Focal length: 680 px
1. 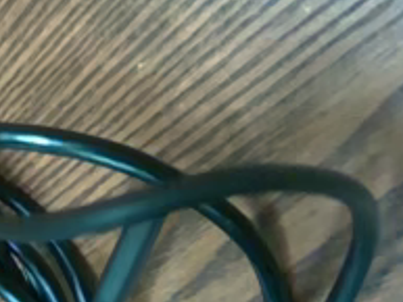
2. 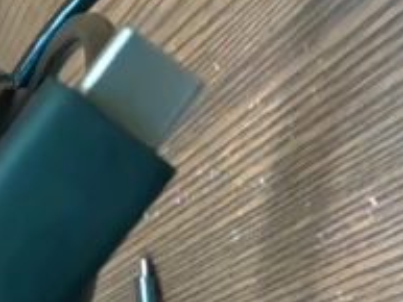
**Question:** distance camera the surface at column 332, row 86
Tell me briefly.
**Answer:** That's 221 mm.

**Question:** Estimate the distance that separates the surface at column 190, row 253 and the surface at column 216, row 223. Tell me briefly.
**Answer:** That's roughly 19 mm.

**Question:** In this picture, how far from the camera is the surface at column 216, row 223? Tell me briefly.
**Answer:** It's about 259 mm away.

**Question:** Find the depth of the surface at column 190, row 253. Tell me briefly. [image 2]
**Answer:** Its depth is about 271 mm.

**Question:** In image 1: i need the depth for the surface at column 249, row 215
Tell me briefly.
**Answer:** Estimated at 146 mm.

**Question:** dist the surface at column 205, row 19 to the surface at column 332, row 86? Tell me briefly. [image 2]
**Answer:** Looks like 54 mm.

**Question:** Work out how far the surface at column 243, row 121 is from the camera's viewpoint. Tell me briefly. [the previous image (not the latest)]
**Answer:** Maybe 139 mm.

